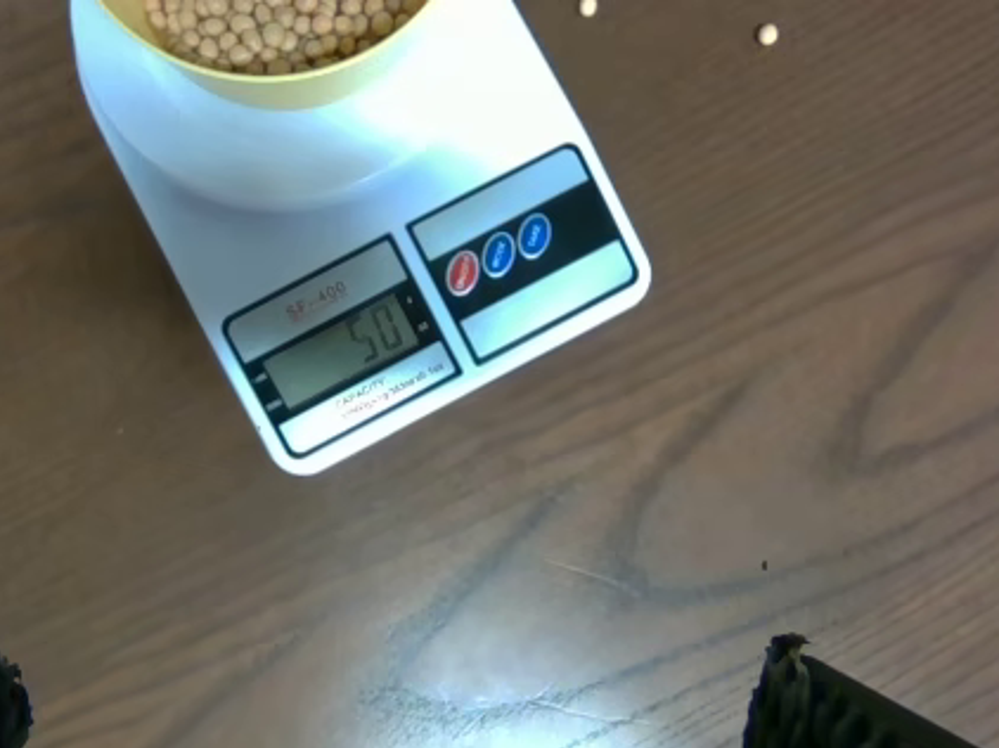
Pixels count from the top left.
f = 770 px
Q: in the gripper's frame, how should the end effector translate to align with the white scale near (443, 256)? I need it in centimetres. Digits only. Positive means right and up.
(+1.7, +0.7)
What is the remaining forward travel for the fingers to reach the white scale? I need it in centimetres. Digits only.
19.8
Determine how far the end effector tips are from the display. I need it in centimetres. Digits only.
18.6
